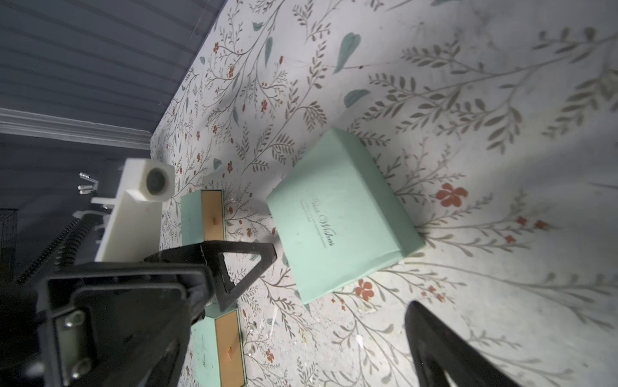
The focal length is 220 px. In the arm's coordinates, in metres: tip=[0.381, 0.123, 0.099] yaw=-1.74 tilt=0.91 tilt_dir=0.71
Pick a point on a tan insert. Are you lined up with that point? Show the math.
Tan insert: pixel (226, 324)
Where the gripper would land if lowered vertically: (388, 270)
Gap right in the picture ≈ -0.218 m
Gap up in the picture ≈ -0.108 m
Picture right, in the arm's axes = (cos(yaw), sin(yaw)) = (cos(-1.74), sin(-1.74)) = (-0.168, -0.986)
Picture up, in the arm's axes = (-sin(yaw), cos(yaw)) = (0.986, -0.168)
Move = gap right × picture right + gap up × picture up = -0.218 × (-0.168, -0.986) + (-0.108) × (0.986, -0.168) = (-0.070, 0.233) m
New position = tip + move = (0.381, 0.123) + (-0.070, 0.233) = (0.311, 0.356) m
Distance to move = √((-0.070)² + 0.233²) = 0.243 m
Lined up (within 0.02 m)? 0.243 ≥ 0.02, so no
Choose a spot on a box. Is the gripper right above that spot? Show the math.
Box: pixel (346, 230)
Where the gripper would land if lowered vertically: (388, 270)
Gap right in the picture ≈ -0.012 m
Gap up in the picture ≈ 0.029 m
Picture right, in the arm's axes = (cos(yaw), sin(yaw)) = (cos(-1.74), sin(-1.74)) = (-0.168, -0.986)
Picture up, in the arm's axes = (-sin(yaw), cos(yaw)) = (0.986, -0.168)
Move = gap right × picture right + gap up × picture up = -0.012 × (-0.168, -0.986) + 0.029 × (0.986, -0.168) = (0.031, 0.007) m
New position = tip + move = (0.381, 0.123) + (0.031, 0.007) = (0.412, 0.130) m
Distance to move = √(0.031² + 0.007²) = 0.032 m
Lined up (within 0.02 m)? 0.032 ≥ 0.02, so no
